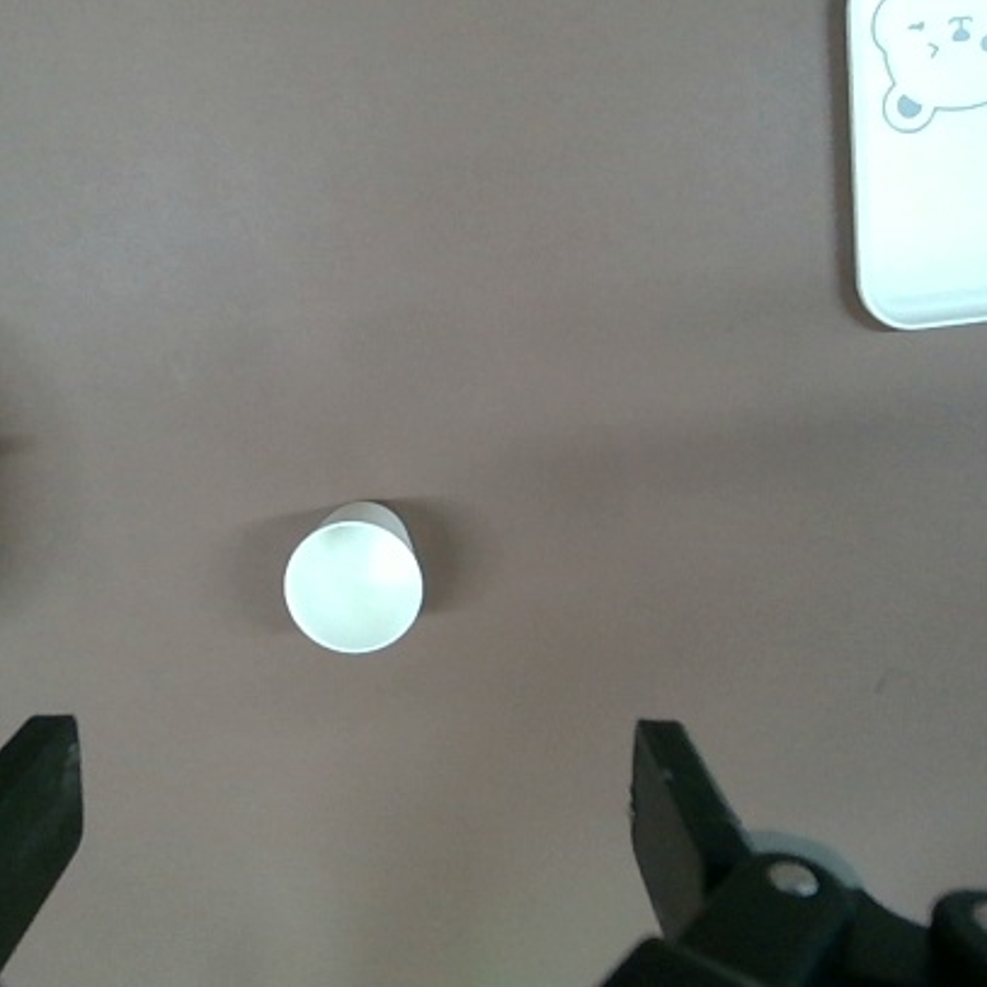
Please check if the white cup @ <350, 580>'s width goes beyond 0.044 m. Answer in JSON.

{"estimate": true}

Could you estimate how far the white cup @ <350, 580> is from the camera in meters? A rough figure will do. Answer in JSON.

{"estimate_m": 0.51}

